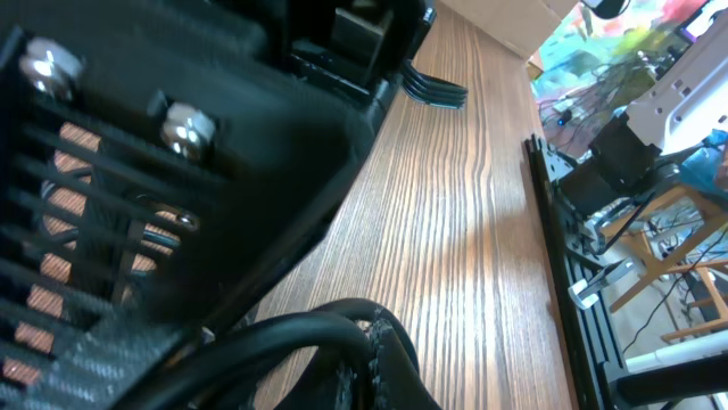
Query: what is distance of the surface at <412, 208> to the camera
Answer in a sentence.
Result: The range from the camera to the surface at <412, 208> is 37.8 centimetres.
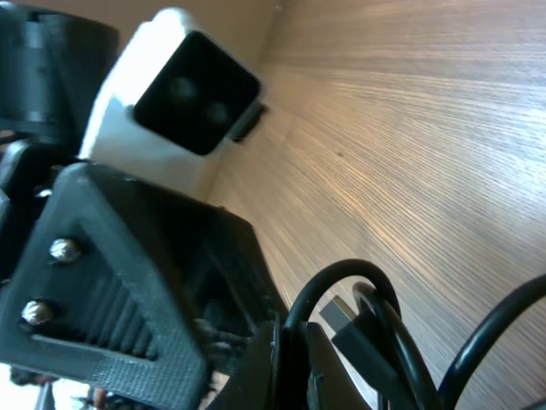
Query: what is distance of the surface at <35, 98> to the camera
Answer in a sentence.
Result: The range from the camera to the surface at <35, 98> is 18.5 centimetres.
